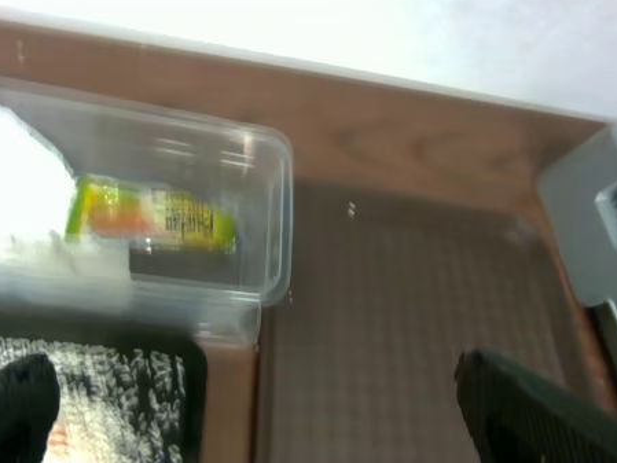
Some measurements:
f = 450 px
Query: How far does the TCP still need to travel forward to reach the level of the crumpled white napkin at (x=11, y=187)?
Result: 247 mm
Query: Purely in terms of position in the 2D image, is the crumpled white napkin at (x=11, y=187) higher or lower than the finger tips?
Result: higher
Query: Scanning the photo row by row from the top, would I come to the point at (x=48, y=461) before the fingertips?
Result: nope
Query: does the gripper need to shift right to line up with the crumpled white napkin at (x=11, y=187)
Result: nope
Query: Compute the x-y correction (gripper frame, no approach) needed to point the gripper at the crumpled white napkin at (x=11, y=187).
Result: left by 188 mm, down by 58 mm
